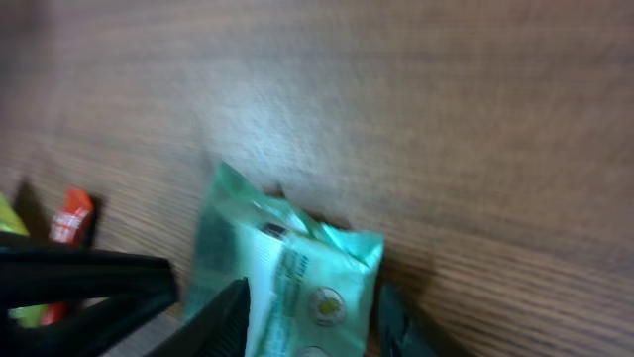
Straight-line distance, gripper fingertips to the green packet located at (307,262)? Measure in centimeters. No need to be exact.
Around 1 centimeter.

